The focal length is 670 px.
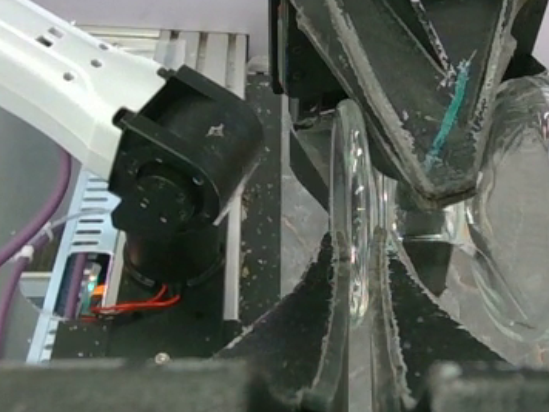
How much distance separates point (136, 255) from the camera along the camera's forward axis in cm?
45.2

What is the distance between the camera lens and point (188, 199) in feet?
1.25

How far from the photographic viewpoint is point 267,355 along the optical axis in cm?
8.1

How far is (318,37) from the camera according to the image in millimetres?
175

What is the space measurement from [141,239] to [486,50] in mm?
305

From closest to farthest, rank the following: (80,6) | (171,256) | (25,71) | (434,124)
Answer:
(434,124) → (25,71) → (171,256) → (80,6)

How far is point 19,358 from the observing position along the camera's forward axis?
441 millimetres

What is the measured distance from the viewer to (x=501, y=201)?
153 millimetres

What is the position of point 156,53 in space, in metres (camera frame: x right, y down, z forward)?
(-0.116, -0.153, 0.681)

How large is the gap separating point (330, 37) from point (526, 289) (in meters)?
0.08

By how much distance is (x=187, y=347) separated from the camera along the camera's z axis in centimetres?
44.5

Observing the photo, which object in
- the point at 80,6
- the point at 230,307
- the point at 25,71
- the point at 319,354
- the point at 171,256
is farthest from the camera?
the point at 80,6

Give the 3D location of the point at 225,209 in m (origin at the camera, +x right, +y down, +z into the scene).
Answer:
(-0.027, 0.001, 0.399)

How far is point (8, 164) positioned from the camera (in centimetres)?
56.5

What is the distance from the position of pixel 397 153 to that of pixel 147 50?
22.56 inches

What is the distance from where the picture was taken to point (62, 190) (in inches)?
21.09

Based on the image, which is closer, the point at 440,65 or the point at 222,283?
the point at 440,65

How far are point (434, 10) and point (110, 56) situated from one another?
26.1cm

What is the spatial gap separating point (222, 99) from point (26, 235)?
19.7cm

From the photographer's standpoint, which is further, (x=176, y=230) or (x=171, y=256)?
(x=171, y=256)

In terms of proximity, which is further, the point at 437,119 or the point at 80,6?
the point at 80,6

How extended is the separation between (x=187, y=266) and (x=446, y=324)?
0.37 meters

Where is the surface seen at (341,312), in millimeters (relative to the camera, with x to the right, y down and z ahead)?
(10, 15, 96)
